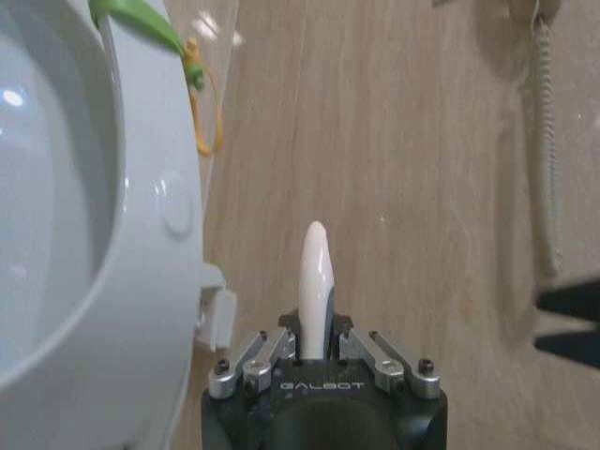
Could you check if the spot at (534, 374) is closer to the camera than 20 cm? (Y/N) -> N
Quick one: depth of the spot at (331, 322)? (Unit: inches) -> roughly 7.3 in
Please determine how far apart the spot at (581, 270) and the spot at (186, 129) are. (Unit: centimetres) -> roughly 49.2 cm
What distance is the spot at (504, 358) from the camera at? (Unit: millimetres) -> roughly 411 mm
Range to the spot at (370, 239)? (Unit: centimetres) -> roughly 55.5 cm
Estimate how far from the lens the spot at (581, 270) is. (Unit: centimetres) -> roughly 38.5 cm
